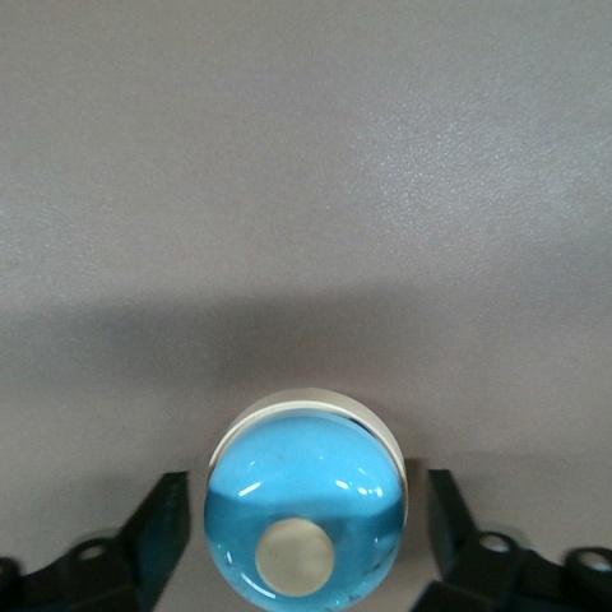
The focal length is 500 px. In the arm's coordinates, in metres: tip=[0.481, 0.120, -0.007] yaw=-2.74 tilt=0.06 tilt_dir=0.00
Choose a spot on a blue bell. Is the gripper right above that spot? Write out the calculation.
Blue bell: at (306, 504)
Spot straight below the gripper: (307, 487)
Error right in the picture: about 0.005 m
Error up in the picture: about 0.015 m, ignoring height (the point only appears below the landing spot because of the viewpoint)
Picture right, in the arm's axes = (cos(yaw), sin(yaw)) = (cos(-2.74), sin(-2.74)) = (-0.920, -0.391)
Picture up, in the arm's axes = (-sin(yaw), cos(yaw)) = (0.391, -0.920)
Move = error right * picture right + error up * picture up = 0.005 * (-0.920, -0.391) + 0.015 * (0.391, -0.920) = (0.001, -0.016) m
New position = tip + move = (0.481, 0.120) + (0.001, -0.016) = (0.482, 0.104) m
Distance to move = sqrt(0.001^2 + (-0.016)^2) = 0.016 m
Lined up (within 0.02 m)? 0.016 < 0.02, so yes
